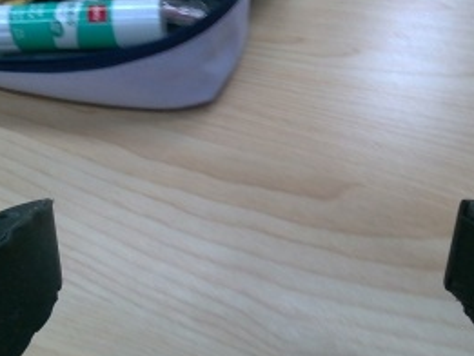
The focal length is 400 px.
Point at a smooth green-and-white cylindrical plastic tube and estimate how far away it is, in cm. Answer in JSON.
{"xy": [98, 22], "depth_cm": 20.6}
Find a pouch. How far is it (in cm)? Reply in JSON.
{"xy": [164, 73], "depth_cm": 18.5}
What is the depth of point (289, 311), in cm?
14.2
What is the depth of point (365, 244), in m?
0.156
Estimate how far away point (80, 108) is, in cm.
21.1
